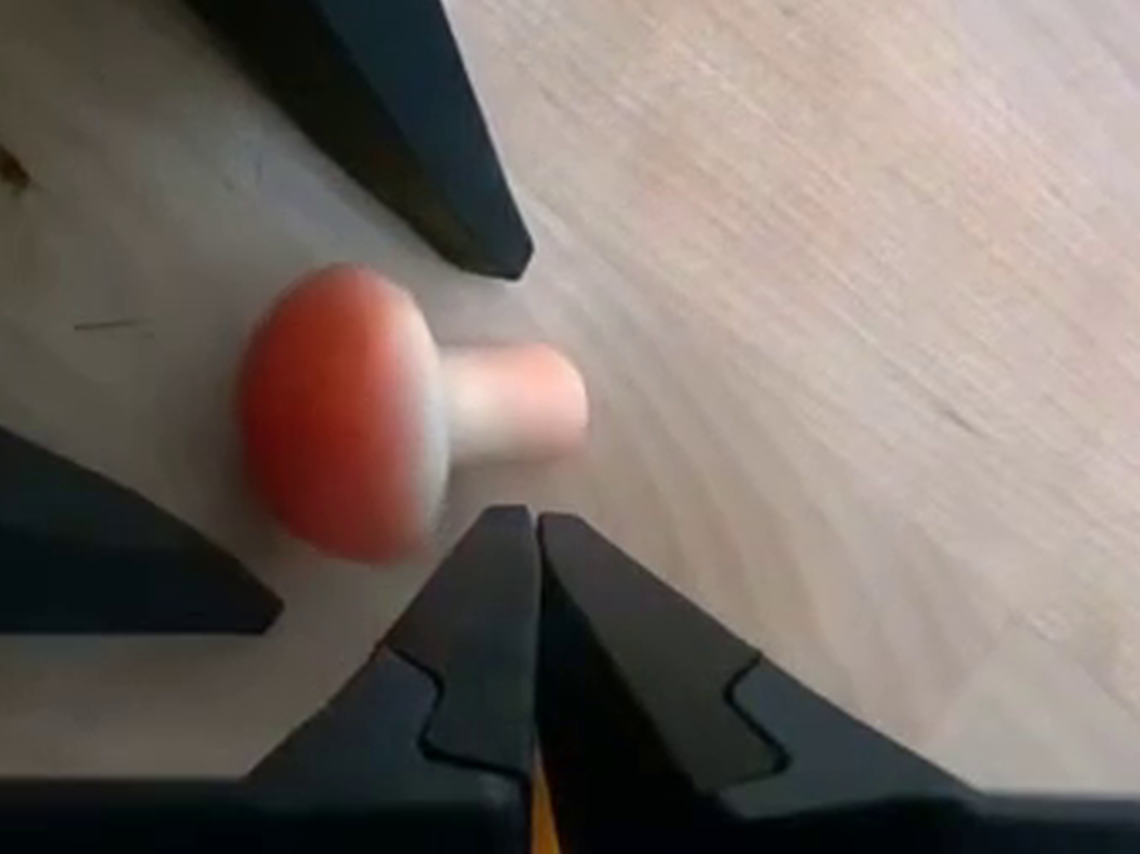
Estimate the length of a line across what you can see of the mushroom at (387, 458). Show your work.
Real size ≈ 2.3 cm
Endpoints: (347, 556), (435, 345)
Size in pixels = √((435 − 347)² + (556 − 345)²) = 229 px
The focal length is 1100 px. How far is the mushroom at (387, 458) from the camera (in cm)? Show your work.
Depth = focal length × real size ÷ size in pixels = 1100 × 2.3 ÷ 229 = 11.0 cm
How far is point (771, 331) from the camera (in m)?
0.128
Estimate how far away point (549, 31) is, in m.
0.123
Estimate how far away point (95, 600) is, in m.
0.102
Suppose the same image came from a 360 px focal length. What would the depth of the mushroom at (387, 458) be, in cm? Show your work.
Depth = focal length × real size ÷ size in pixels = 360 × 2.3 ÷ 229 = 3.6 cm
